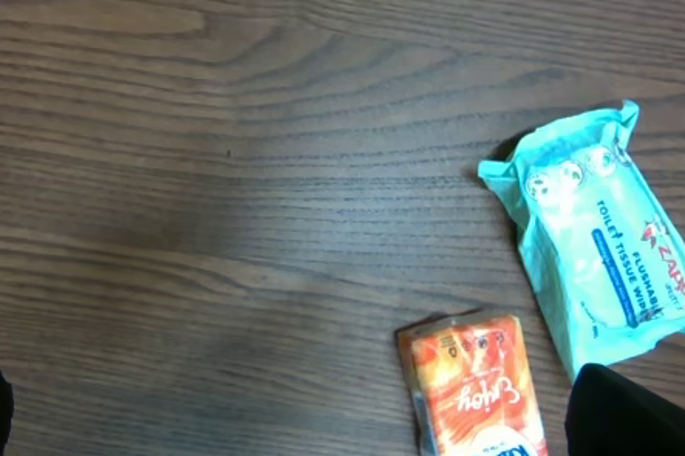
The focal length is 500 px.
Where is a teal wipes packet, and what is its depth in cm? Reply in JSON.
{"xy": [608, 240], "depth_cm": 22.8}
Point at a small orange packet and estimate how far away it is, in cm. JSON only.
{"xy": [477, 399], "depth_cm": 22.6}
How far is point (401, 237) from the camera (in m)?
0.26
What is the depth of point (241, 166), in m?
0.26
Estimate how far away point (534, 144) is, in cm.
24.5
